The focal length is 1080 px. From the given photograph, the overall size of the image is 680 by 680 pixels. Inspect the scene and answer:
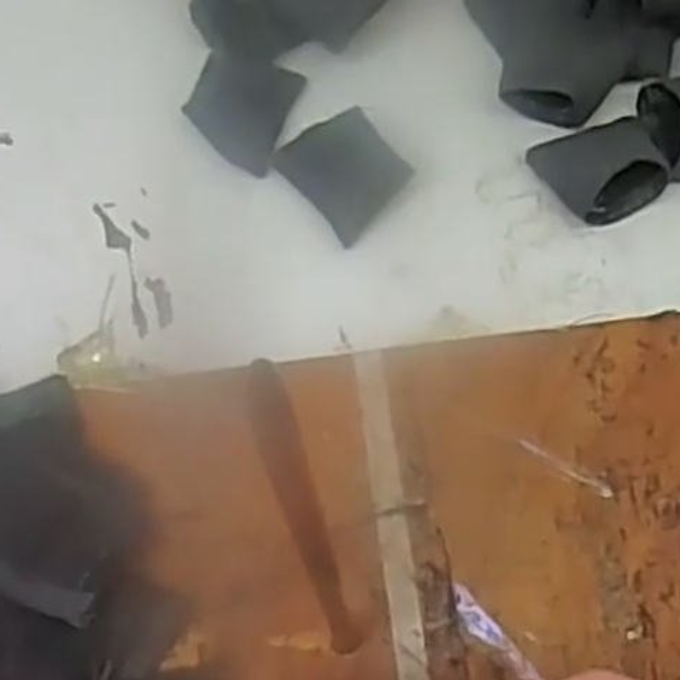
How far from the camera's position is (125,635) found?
1.022 ft

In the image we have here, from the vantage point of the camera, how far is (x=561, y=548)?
325 millimetres

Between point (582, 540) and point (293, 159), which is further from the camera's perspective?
point (293, 159)

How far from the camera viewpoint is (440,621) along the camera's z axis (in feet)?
1.047

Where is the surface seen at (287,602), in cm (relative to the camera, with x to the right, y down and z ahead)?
(-1.6, 7.9, 32.4)

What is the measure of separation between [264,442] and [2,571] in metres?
0.086

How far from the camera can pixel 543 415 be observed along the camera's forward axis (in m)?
0.340

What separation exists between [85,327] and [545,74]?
17.7cm

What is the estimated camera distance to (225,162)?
0.384m

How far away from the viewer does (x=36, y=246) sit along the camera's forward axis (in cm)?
37.7

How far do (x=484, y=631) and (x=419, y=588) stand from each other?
23 millimetres

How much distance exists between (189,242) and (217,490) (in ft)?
0.301

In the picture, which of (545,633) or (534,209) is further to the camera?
(534,209)

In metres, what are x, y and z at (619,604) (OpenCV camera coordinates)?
(0.084, 0.079, 0.320)

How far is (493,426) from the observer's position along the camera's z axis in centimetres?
33.8

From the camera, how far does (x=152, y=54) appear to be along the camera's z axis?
1.300 feet

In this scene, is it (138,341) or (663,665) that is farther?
(138,341)

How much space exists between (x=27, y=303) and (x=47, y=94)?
0.265 feet

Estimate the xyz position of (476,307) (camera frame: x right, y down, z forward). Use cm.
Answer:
(4.6, -1.1, 36.5)

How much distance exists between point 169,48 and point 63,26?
4.3cm

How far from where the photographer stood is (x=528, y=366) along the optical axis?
0.344m
